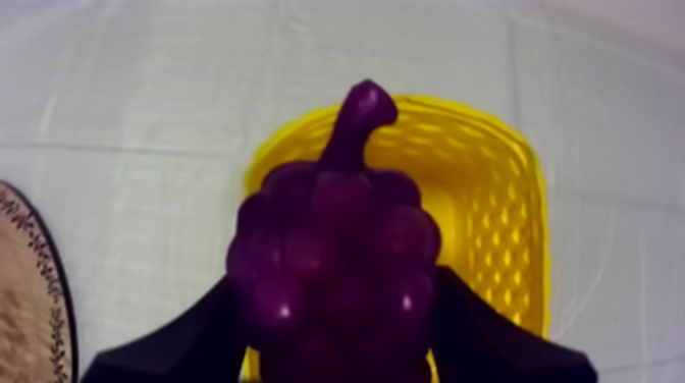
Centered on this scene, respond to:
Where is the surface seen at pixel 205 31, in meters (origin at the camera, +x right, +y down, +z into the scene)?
(-0.137, -0.150, 0.327)

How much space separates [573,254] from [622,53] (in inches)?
9.39

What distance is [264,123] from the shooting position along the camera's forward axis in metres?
0.316

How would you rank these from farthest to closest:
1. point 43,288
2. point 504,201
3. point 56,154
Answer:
point 56,154 > point 43,288 > point 504,201

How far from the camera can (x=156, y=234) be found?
0.973 ft

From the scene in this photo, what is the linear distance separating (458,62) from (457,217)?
0.141 metres

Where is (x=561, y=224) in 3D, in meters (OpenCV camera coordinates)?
(0.183, 0.028, 0.316)

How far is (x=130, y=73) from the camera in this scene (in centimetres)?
31.8

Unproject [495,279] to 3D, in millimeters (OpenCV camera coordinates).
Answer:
(98, 60, 256)

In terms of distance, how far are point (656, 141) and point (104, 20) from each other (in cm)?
60.3

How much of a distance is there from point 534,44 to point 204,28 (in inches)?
12.54

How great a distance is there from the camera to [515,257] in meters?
0.237

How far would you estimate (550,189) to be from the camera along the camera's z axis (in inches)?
12.62

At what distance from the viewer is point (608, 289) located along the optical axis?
1.011ft

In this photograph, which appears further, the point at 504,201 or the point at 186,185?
the point at 186,185

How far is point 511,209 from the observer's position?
0.239 metres

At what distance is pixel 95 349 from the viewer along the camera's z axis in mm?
276

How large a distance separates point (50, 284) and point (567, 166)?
484 millimetres

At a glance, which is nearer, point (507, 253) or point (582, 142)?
point (507, 253)

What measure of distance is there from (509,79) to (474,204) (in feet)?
0.450

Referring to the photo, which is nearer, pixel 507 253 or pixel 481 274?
pixel 507 253

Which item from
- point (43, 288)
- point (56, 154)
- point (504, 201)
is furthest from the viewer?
point (56, 154)

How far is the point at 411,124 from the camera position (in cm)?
23.4
